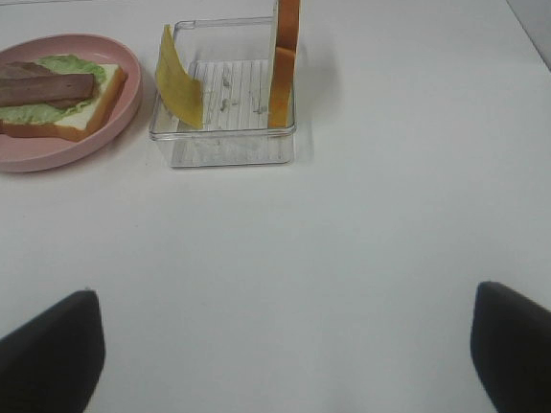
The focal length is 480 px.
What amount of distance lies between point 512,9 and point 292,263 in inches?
18.03

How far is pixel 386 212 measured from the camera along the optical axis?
0.415 metres

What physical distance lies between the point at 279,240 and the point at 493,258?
0.561ft

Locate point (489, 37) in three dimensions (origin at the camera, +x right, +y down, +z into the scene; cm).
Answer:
(25.0, -19.7, 55.6)

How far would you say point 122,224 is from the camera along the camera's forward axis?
42.8 centimetres

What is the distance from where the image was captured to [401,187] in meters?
0.430

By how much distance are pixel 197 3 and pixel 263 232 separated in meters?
0.401

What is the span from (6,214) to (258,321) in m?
0.260

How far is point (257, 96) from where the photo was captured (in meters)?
0.524

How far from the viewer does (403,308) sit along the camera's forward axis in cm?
35.8

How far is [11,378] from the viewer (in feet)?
0.275

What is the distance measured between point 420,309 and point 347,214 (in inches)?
4.01

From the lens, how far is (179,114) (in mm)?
478

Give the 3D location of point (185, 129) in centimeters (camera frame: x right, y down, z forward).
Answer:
(-9.2, -7.8, 48.8)

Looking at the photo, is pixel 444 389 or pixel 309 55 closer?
pixel 444 389

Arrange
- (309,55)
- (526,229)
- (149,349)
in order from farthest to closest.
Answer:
1. (309,55)
2. (526,229)
3. (149,349)

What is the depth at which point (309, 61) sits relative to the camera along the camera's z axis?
0.556 m

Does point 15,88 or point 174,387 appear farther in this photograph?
point 15,88

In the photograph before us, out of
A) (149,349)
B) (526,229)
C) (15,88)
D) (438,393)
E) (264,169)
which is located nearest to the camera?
(438,393)

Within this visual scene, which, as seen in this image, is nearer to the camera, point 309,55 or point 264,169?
point 264,169

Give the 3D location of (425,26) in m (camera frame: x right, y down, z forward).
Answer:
(0.184, -0.220, 0.581)

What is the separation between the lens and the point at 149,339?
359mm

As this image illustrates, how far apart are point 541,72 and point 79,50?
526mm
